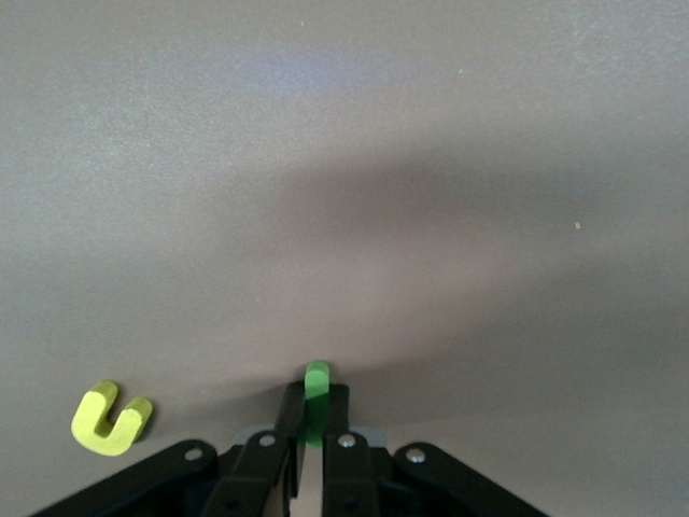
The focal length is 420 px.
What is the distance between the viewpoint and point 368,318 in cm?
14.9

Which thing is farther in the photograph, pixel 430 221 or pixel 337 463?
pixel 430 221

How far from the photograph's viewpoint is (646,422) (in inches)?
6.18

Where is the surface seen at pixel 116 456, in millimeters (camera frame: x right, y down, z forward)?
(-91, 78, 163)

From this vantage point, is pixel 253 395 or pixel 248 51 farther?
pixel 253 395

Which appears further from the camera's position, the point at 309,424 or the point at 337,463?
the point at 309,424

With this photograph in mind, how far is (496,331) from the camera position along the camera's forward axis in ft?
0.49

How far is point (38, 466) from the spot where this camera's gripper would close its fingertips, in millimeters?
115

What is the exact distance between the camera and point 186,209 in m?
0.14

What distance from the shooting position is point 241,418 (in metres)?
0.16

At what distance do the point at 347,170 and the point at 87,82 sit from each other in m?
0.09

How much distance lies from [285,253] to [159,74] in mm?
70

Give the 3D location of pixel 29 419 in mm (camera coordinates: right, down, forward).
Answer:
(-123, 62, 160)

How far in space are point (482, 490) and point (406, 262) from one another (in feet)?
0.24

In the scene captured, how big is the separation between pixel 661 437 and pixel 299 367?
14.1 cm

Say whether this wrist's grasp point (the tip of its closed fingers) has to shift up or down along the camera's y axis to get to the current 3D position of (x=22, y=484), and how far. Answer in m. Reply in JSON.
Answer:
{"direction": "down", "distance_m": 0.030}

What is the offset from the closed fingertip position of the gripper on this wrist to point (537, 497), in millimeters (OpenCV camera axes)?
(87, 35, 1)

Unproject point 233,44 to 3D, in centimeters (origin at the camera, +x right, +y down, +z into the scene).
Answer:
(-3.6, -6.7, 12.9)

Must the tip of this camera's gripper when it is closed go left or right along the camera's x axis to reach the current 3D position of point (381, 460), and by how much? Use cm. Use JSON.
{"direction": "right", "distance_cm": 2.0}

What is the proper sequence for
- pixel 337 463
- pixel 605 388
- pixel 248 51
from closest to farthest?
pixel 337 463 → pixel 248 51 → pixel 605 388

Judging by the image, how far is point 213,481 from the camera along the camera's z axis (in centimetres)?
10.8

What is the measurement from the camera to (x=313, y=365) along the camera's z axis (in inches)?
5.92

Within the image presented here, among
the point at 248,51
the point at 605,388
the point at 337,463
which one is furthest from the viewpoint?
the point at 605,388

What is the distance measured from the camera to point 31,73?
13.2 centimetres

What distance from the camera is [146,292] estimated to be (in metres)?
0.15

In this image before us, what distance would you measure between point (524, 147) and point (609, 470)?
0.13 meters

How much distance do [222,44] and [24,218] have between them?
9.1cm
